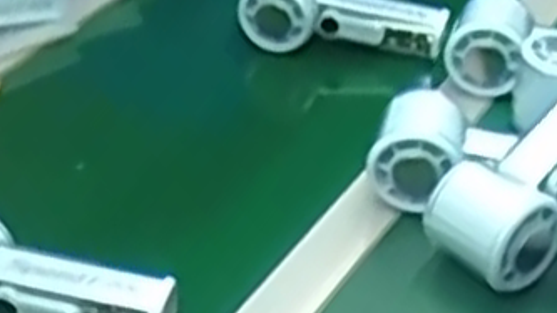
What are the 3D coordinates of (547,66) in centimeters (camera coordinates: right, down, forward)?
(17.6, -5.9, 73.1)

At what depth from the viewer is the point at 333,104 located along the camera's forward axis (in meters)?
0.899

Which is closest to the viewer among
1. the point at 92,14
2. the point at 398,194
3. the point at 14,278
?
the point at 14,278

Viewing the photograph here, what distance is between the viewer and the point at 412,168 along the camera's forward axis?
675mm

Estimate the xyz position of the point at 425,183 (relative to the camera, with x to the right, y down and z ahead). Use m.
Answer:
(0.089, 0.016, 0.679)

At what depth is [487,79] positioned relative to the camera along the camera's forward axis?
81.5 centimetres

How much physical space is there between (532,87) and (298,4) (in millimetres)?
205

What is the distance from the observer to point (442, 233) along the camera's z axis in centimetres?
64.3

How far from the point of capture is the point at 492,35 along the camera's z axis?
0.787 m

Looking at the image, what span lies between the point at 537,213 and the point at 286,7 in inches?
12.58

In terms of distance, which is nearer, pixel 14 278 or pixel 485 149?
pixel 14 278

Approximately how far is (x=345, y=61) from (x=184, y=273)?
0.720 ft

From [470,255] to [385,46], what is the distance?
0.900ft

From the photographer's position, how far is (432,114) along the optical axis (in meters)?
0.696

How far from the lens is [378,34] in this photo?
859 mm

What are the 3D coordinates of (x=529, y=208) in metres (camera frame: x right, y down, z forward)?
(0.139, 0.029, 0.620)

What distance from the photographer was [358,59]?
89.5 cm

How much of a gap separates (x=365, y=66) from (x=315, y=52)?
0.136 ft

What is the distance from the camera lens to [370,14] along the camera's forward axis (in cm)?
86.0

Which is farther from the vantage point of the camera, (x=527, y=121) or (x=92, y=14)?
(x=92, y=14)

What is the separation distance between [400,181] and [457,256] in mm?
67

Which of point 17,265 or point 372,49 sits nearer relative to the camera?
point 17,265

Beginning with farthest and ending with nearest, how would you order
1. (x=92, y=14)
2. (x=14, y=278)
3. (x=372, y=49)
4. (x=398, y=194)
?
(x=92, y=14), (x=372, y=49), (x=398, y=194), (x=14, y=278)
